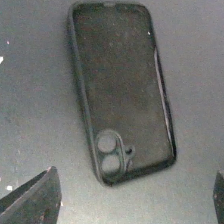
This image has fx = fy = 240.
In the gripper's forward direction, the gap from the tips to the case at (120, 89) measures 11.3 cm.
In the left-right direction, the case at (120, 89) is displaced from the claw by 1.5 cm to the left.
